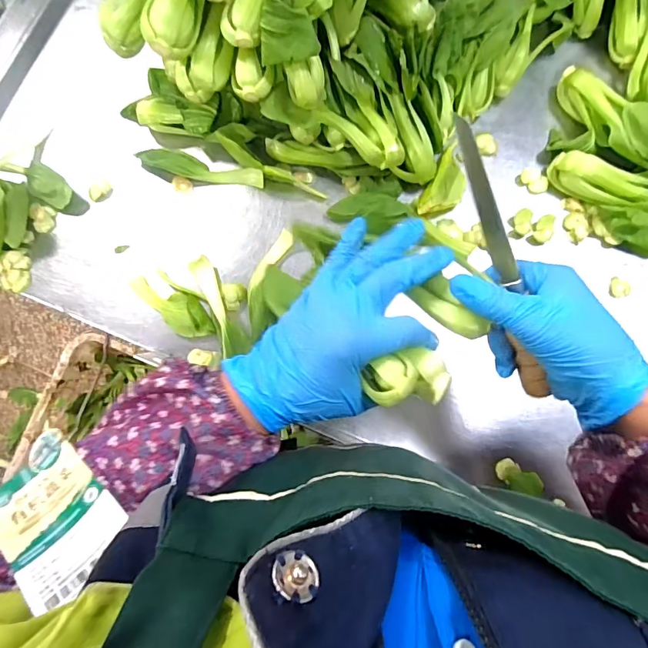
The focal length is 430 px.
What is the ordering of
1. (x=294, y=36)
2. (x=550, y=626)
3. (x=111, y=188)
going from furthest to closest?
(x=111, y=188)
(x=294, y=36)
(x=550, y=626)

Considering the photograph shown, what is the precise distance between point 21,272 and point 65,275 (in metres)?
0.05

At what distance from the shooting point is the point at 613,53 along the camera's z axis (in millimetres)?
529

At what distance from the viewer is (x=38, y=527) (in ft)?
0.84

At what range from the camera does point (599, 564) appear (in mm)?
180

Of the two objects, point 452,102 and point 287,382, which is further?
point 452,102

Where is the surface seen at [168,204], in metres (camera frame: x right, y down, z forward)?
(-0.184, -0.142, 0.515)

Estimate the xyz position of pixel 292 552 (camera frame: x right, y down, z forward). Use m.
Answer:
(-0.010, 0.072, 0.136)

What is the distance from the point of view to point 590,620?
15.6cm

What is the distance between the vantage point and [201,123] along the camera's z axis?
1.643ft

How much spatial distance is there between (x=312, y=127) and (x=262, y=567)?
1.460ft

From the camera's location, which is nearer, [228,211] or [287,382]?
[287,382]

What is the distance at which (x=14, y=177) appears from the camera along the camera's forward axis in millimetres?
528

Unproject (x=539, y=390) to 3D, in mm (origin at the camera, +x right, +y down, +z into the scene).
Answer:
(157, 49, 316)

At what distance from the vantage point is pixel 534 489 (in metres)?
0.44

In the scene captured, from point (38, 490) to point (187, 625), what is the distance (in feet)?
0.59

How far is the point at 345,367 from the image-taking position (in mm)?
267

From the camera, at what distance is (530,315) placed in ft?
0.88

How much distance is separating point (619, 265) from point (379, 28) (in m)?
0.37

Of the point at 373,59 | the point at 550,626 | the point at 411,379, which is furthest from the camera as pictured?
the point at 373,59

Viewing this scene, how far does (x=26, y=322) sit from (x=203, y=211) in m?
1.33

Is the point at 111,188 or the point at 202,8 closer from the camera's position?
the point at 202,8

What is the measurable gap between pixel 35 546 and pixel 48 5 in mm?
664
